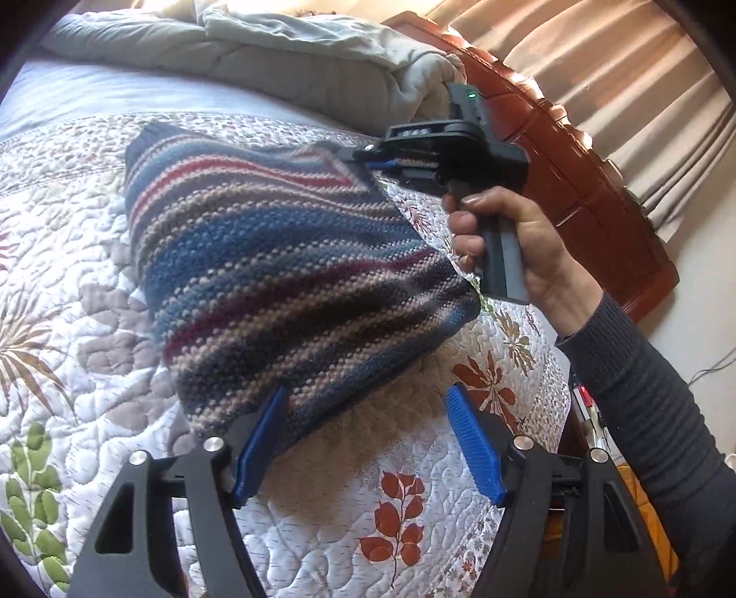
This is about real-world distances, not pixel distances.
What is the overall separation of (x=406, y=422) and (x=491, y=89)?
1212 millimetres

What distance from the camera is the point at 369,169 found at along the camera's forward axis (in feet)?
0.913

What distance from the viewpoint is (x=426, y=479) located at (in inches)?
8.19

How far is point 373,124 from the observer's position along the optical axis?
0.566m

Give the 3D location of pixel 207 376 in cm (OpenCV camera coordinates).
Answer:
(-7.2, 2.8, 10.9)

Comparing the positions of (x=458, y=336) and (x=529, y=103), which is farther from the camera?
(x=529, y=103)

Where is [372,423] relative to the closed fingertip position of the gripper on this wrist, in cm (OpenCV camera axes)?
(0.4, 5.2, 7.9)

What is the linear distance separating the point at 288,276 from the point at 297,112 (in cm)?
51.5

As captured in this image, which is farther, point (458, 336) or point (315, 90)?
point (315, 90)

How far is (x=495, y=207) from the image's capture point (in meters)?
0.199

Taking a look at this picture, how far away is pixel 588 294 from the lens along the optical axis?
19.1 cm

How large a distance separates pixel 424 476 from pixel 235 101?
24.19 inches

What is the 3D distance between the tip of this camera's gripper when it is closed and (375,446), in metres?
0.096

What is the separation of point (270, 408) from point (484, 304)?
16.94 inches

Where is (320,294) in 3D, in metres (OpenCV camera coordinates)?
(-0.026, -0.010, 0.152)

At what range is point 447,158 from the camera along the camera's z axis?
0.683 feet

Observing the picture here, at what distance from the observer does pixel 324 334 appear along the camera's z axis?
153 millimetres

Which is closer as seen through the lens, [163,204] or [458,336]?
[163,204]

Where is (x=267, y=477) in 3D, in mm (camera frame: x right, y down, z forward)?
(-61, 99, 141)

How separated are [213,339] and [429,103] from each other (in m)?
0.801

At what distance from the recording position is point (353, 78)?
1.552 feet

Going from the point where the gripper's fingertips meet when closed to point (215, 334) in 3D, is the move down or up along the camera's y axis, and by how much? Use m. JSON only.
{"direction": "up", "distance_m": 0.025}

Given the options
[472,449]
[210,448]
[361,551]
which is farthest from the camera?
[361,551]

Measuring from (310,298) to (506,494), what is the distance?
0.126m

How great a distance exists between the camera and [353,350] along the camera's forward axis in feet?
0.534

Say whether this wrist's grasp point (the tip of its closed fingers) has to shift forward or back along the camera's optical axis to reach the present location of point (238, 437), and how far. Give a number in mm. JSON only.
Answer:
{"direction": "back", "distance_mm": 48}

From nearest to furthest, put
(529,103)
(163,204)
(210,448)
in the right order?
(210,448) < (163,204) < (529,103)
